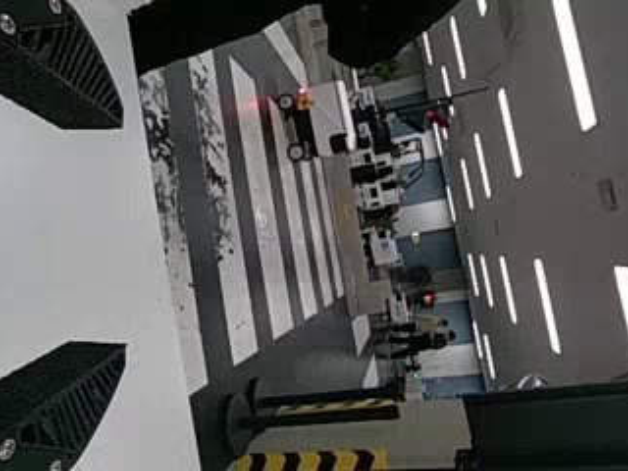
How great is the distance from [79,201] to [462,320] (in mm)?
14531

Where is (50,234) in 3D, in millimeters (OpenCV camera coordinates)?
(-271, -1, 416)

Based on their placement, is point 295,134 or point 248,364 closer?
point 248,364

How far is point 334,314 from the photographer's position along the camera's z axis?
5.515 m

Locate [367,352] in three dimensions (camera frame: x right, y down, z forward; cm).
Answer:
(95.3, 210.7, 779.2)

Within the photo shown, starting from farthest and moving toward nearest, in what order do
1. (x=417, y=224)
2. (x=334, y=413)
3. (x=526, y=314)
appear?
(x=417, y=224) → (x=526, y=314) → (x=334, y=413)

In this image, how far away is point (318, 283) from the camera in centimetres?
491.4

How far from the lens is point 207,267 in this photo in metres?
2.349

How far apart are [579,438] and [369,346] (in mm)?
6940

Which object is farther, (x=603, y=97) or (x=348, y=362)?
(x=348, y=362)

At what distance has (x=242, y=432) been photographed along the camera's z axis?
2.312 m

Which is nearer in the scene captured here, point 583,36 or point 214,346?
point 214,346

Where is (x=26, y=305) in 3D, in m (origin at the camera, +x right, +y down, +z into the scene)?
(-0.268, 0.065, 0.375)

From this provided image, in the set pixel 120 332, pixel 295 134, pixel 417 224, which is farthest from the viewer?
pixel 417 224

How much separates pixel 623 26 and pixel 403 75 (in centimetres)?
1202.1

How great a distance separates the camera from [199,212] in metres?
2.375

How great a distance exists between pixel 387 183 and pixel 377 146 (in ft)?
3.001

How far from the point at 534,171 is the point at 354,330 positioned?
3362 mm

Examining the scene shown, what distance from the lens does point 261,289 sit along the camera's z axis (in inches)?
123.04

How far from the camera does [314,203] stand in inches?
218.73

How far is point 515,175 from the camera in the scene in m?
6.352

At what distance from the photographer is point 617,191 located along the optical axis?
3532mm

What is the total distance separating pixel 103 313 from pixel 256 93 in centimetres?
367.4
